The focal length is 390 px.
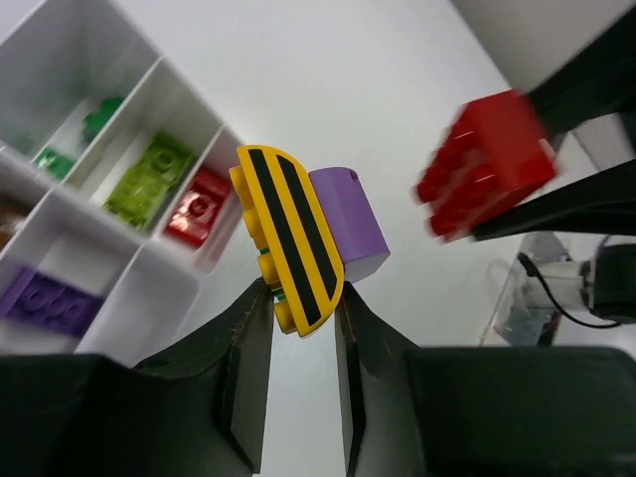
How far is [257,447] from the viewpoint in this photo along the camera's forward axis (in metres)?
0.106

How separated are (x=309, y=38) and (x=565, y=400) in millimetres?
450

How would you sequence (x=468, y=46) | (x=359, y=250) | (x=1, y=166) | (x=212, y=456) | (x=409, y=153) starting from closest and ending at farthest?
(x=212, y=456)
(x=359, y=250)
(x=1, y=166)
(x=409, y=153)
(x=468, y=46)

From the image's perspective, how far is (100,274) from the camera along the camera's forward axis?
0.290 metres

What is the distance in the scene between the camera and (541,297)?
20.61 inches

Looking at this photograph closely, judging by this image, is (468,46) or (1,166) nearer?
(1,166)

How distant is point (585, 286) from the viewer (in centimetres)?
47.4

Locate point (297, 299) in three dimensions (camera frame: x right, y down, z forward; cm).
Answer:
(-0.7, 1.7, 11.2)

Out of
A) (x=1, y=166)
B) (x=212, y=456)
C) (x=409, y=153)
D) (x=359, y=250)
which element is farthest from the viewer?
(x=409, y=153)

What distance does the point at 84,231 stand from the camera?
26.9 centimetres

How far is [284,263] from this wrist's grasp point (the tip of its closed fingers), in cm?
3.7

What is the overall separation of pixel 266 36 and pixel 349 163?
153mm

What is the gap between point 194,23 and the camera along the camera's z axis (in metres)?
0.354

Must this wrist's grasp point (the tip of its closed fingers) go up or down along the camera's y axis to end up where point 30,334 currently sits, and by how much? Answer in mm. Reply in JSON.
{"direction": "down", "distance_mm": 47}

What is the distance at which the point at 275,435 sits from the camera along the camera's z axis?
1.127 ft

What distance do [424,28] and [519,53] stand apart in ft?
0.648

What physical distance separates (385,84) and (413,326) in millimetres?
285

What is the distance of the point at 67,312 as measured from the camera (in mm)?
261

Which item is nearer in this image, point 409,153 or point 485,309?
point 409,153

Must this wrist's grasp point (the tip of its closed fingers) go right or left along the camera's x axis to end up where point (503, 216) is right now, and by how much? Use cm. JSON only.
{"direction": "right", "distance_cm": 7.7}

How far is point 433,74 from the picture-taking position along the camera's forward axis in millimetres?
511

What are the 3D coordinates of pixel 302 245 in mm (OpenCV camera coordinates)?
(-6, 2, 116)

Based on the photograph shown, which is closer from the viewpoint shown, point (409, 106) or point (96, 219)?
point (96, 219)

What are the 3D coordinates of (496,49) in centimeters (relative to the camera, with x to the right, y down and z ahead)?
(27.8, -30.2, 61.5)

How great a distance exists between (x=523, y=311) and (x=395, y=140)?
11.66 inches

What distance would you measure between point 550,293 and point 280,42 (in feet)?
1.483

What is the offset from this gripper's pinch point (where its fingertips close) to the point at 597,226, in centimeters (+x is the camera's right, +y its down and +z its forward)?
(11.9, -2.4, 0.7)
